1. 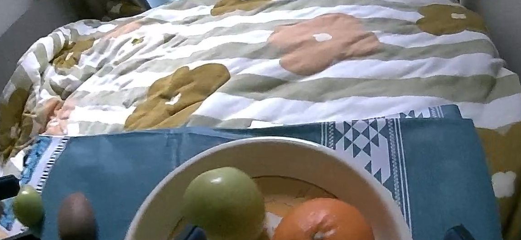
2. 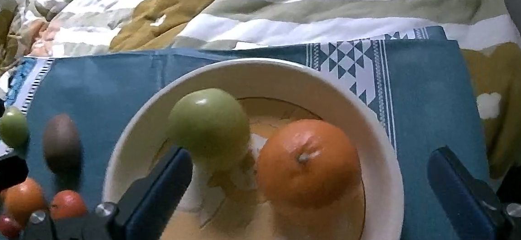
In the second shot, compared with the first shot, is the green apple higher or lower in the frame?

higher

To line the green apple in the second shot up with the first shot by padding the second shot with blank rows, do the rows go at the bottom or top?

top

